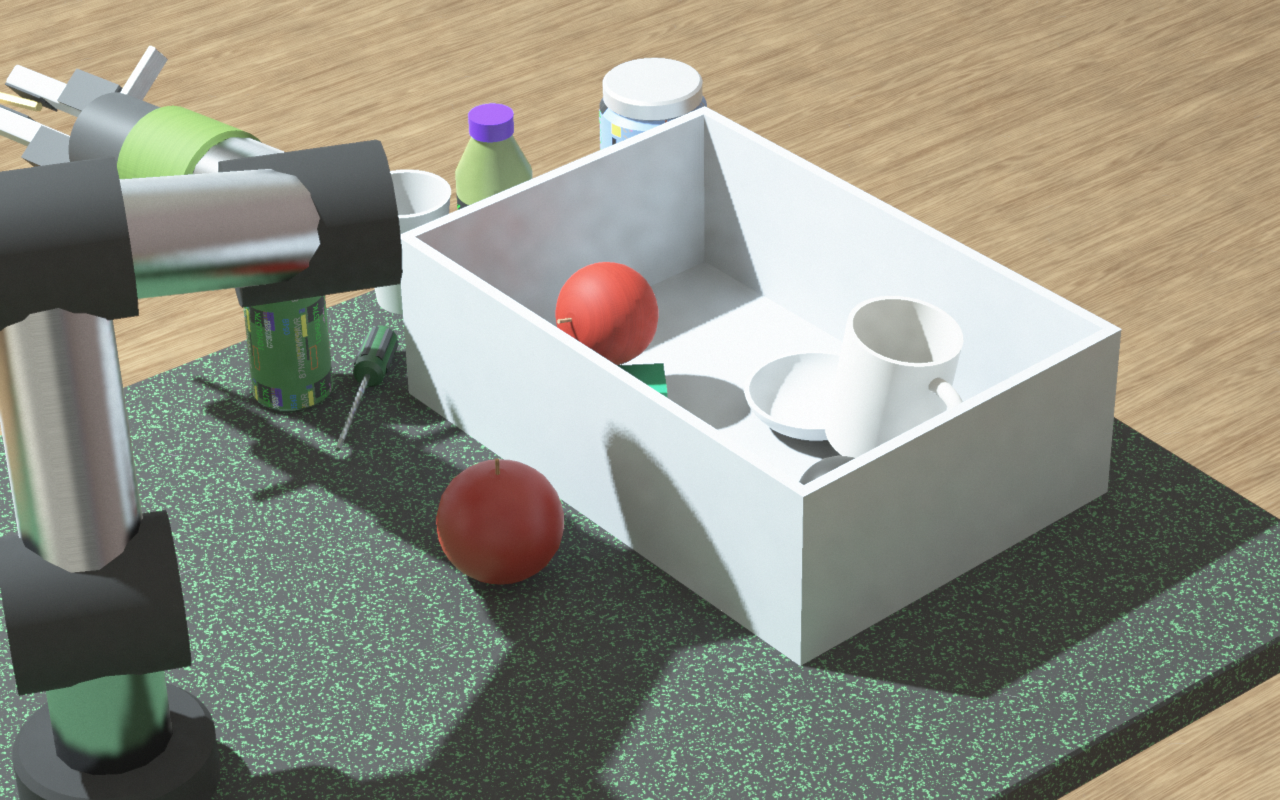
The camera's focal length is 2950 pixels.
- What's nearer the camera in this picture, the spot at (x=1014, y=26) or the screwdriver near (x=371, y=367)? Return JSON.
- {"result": "screwdriver near (x=371, y=367)"}
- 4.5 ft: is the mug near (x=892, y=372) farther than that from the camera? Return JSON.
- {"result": true}
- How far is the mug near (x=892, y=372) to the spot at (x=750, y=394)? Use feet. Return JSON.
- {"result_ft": 0.5}
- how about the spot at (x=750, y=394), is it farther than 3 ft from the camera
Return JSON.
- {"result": true}
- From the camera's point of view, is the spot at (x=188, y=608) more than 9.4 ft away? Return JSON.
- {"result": false}
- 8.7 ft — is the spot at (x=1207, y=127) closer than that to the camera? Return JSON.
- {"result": false}
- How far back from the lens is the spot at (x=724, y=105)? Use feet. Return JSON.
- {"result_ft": 13.3}
